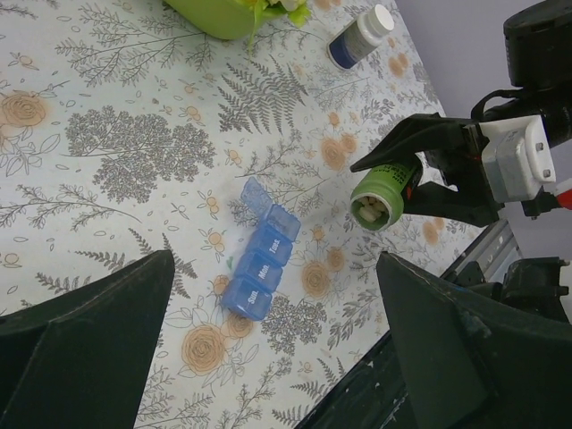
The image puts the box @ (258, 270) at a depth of 0.326 meters.
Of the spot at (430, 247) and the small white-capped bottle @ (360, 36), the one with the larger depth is the spot at (430, 247).
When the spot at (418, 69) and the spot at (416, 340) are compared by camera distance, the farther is the spot at (418, 69).
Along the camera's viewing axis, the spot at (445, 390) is 0.090 meters out.
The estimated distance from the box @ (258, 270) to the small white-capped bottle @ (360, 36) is 0.352 meters.
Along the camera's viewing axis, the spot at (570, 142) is 0.609 meters out.
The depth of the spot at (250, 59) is 0.420 meters.
